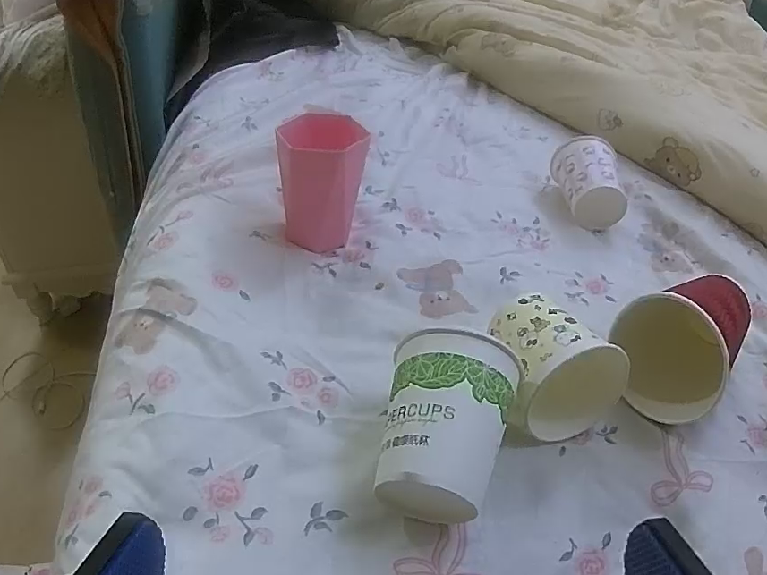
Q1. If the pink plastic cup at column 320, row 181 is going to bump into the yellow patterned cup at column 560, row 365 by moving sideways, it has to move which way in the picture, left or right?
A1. right

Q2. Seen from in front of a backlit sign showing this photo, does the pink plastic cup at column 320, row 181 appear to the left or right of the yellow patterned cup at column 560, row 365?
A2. left

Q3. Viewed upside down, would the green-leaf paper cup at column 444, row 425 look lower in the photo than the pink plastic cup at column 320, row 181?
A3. no

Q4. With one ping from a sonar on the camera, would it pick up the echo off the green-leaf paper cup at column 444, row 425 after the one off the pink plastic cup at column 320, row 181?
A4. no

